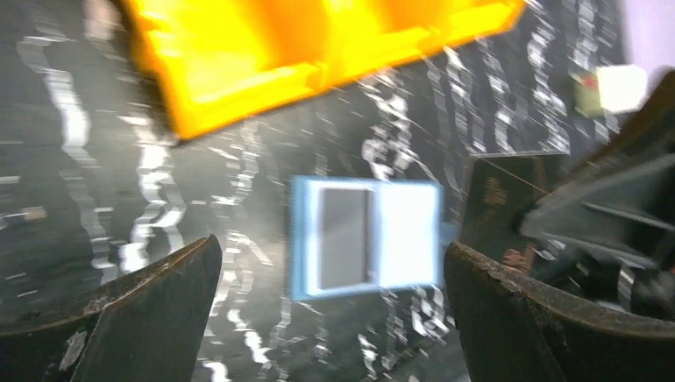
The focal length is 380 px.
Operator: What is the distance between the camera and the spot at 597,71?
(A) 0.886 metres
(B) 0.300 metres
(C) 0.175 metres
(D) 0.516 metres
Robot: (D)
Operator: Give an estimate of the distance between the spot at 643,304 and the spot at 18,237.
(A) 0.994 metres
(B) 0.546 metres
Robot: (B)
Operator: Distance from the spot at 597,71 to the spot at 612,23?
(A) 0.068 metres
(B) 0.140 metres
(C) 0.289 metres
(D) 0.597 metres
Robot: (B)
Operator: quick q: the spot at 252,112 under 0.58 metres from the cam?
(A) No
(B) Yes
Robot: (B)
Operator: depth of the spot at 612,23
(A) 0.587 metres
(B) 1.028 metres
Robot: (A)
